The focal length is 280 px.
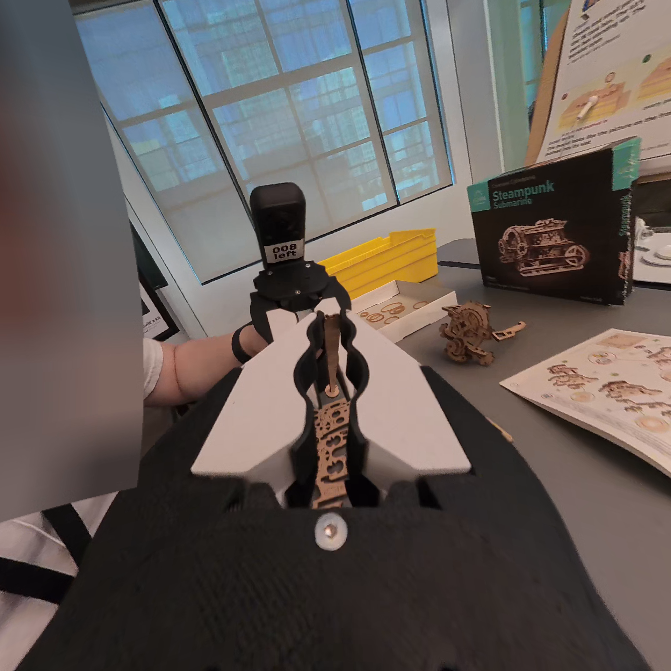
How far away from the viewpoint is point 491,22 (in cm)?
252.8

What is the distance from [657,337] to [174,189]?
3098mm

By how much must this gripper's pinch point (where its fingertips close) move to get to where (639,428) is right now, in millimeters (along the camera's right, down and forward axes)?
(202, 75, 32)

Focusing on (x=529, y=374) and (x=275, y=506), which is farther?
(x=529, y=374)

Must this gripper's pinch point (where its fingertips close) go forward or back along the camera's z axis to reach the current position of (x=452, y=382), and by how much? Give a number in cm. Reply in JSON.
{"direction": "forward", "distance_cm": 16.0}

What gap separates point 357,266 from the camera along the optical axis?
0.571 metres

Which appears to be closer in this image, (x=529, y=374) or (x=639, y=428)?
(x=639, y=428)

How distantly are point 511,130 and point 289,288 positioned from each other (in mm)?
3675

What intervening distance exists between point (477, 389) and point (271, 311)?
0.222m

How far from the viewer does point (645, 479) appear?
0.175 meters

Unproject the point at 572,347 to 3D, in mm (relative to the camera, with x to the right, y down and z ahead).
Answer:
(250, 12, 297)

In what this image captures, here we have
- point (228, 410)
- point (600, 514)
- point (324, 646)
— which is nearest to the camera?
point (324, 646)

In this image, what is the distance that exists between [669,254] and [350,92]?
10.569 feet

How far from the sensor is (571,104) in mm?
371

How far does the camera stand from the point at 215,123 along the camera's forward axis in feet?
8.041

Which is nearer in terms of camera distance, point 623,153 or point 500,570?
point 500,570

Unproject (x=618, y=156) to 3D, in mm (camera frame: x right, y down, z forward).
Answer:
(268, -170, 267)

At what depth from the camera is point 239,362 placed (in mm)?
398

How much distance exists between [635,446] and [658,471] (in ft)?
0.065

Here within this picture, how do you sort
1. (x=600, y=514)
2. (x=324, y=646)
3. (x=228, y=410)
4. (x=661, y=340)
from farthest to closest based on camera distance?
1. (x=661, y=340)
2. (x=600, y=514)
3. (x=228, y=410)
4. (x=324, y=646)

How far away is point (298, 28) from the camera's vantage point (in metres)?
2.425

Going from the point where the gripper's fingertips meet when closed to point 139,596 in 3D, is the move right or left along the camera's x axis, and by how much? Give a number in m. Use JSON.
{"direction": "left", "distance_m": 0.028}

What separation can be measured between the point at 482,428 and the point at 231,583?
0.064 metres

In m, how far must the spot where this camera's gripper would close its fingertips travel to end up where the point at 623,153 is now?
0.333

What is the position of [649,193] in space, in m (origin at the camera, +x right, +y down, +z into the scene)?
(3.025, -1.367, 2.709)

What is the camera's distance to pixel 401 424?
0.075 m

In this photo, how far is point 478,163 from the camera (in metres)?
3.030
